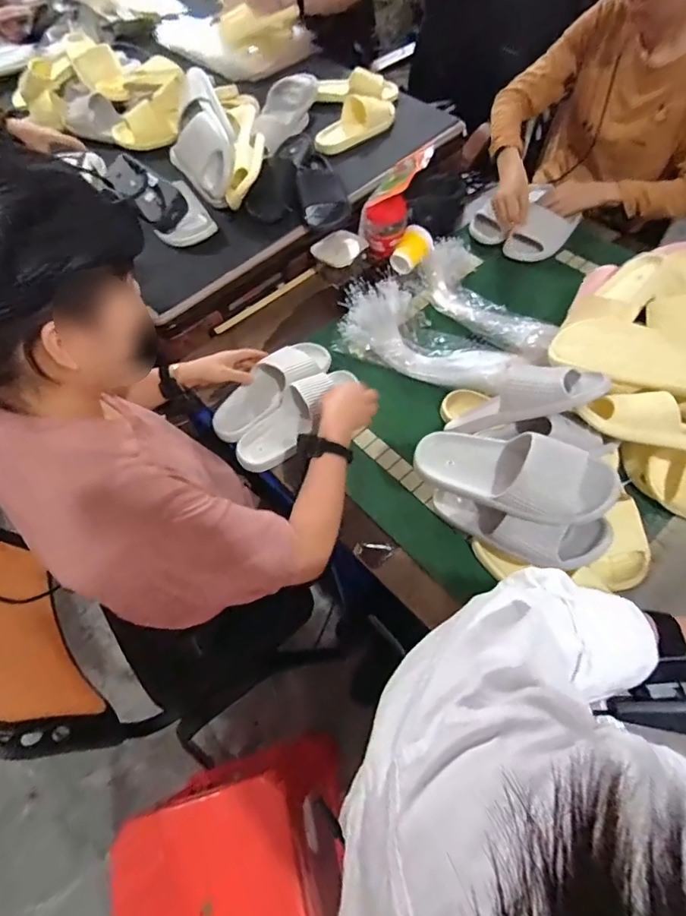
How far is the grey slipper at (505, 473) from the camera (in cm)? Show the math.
Opposite edges: (420, 440), (613, 504)
Actual size parallel to the image plane ≈ 29.0 cm
Size in the image = √((613 - 420)² + (504 - 440)²) = 203 px
Focal length ≈ 490 px
Distance from the camera = focal length · actual size / size in the image = 490 · 29.0 / 203 = 70.0 cm
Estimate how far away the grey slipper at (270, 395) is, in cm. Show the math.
Opposite edges: (214, 431), (321, 346)
Actual size parallel to the image plane ≈ 26.9 cm
Size in the image = √((321 - 214)² + (431 - 346)²) = 137 px
Distance from the camera = focal length · actual size / size in the image = 490 · 26.9 / 137 = 96.2 cm
